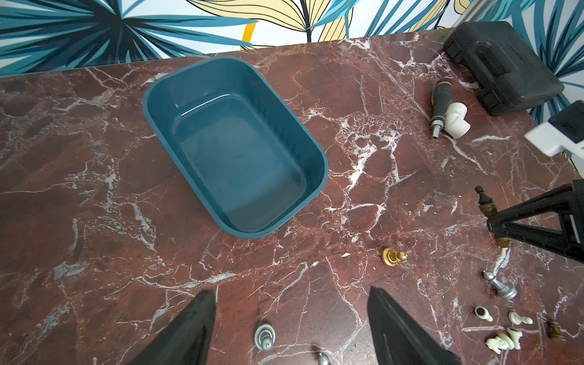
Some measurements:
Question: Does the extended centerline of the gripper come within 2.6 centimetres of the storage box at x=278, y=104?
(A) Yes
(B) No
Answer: (B) No

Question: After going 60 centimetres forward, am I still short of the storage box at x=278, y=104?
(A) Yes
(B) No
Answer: (B) No

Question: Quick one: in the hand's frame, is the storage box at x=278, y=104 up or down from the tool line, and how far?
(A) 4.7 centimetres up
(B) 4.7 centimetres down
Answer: (A) 4.7 centimetres up

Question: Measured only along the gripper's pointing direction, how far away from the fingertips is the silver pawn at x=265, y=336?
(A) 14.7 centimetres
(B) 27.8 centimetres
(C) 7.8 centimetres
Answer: (C) 7.8 centimetres

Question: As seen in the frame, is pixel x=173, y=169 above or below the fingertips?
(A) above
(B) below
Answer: (A) above

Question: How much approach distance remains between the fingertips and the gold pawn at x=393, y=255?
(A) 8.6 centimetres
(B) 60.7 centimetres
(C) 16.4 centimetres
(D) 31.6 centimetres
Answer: (C) 16.4 centimetres

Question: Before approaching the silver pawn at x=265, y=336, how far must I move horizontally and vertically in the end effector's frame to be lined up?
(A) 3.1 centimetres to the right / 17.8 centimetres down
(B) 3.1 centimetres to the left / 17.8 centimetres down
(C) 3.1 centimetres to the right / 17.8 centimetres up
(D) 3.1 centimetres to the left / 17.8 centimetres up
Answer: (B) 3.1 centimetres to the left / 17.8 centimetres down

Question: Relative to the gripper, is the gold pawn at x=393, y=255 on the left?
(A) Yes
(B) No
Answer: (B) No

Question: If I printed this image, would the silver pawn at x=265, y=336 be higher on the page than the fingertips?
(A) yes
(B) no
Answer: (B) no

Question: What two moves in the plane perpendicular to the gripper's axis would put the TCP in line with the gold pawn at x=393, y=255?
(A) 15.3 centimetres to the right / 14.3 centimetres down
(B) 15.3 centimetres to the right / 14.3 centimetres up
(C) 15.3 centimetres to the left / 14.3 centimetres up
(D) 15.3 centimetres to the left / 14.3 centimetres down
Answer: (A) 15.3 centimetres to the right / 14.3 centimetres down

